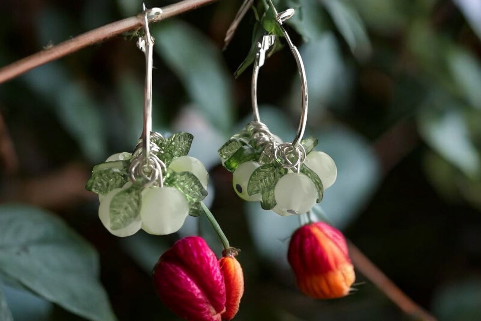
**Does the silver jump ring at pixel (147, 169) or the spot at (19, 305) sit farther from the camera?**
The spot at (19, 305)

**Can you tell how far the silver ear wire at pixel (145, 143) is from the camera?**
About 16.1 centimetres

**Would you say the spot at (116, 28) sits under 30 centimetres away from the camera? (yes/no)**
Yes

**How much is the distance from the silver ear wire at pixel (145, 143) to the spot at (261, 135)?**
About 2.5 centimetres

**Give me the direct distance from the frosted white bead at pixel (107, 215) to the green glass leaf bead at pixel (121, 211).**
About 0.3 centimetres

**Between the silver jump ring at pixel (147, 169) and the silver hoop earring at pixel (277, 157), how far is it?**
About 2.4 centimetres

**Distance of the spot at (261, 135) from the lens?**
About 17.6 centimetres

